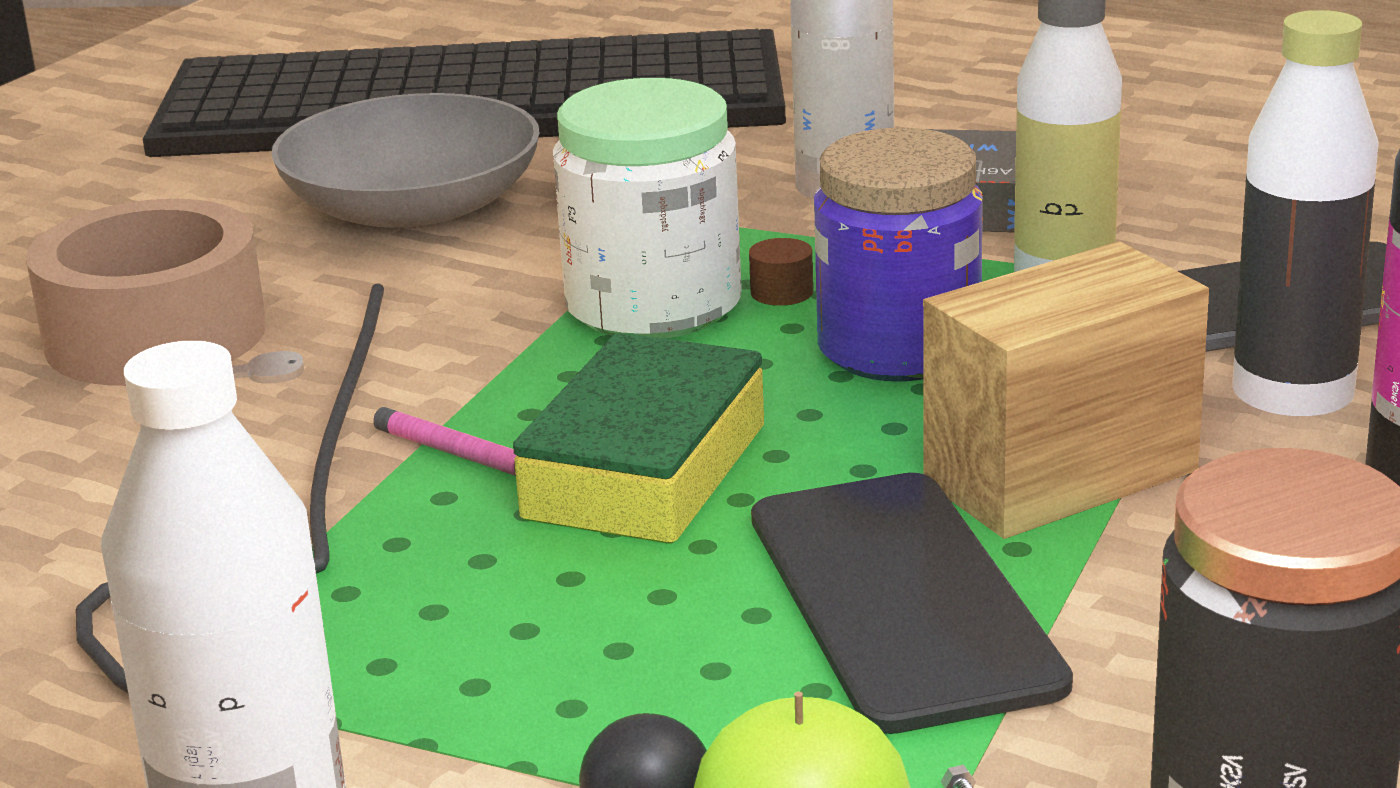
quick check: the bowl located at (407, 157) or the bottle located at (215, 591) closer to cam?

The bottle

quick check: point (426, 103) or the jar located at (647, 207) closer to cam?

The jar located at (647, 207)

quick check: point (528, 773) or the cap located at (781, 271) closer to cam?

Point (528, 773)

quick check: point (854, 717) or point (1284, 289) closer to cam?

Point (854, 717)

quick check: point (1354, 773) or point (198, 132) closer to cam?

Point (1354, 773)

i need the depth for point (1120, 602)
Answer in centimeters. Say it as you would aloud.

Eighty-six centimetres

